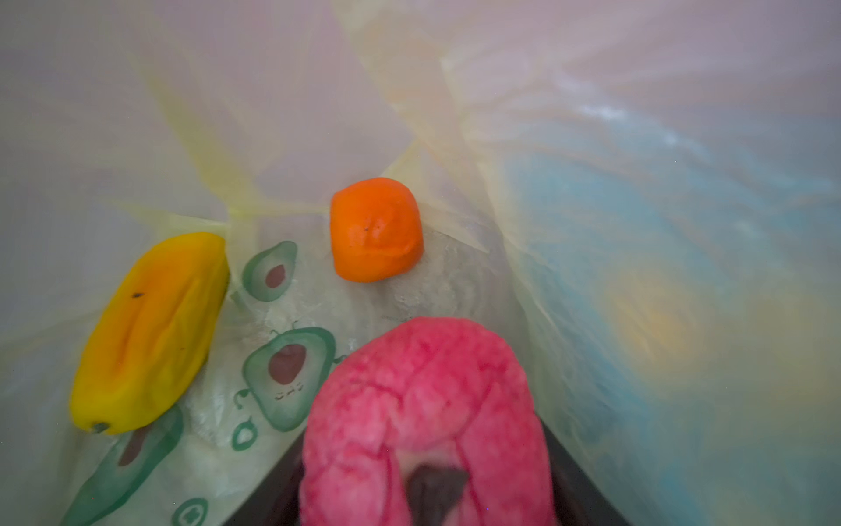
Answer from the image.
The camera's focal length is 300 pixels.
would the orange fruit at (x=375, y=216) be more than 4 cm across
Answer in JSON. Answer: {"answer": true}
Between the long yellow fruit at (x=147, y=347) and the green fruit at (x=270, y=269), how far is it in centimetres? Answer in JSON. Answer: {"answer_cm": 7.4}
